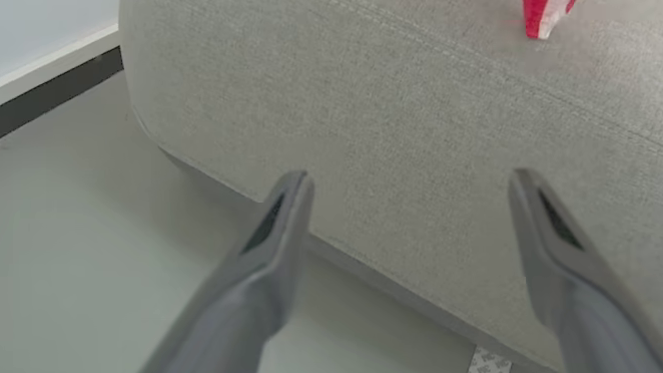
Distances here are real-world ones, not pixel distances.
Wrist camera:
The segment joining the point at 108,69 and the point at 553,167 has a length of 633mm.
The segment joining the point at 270,103 and the point at 72,260 has a length of 303mm.
The segment joining the point at 198,115 and the point at 344,306 has a length of 250mm.
Seen from the camera, the point at 124,110 lies at a depth of 691mm.
The z-distance from the camera to the point at 270,103 is 382mm.
Out of the point at 108,69 and the point at 72,260, the one further from the camera is the point at 108,69.
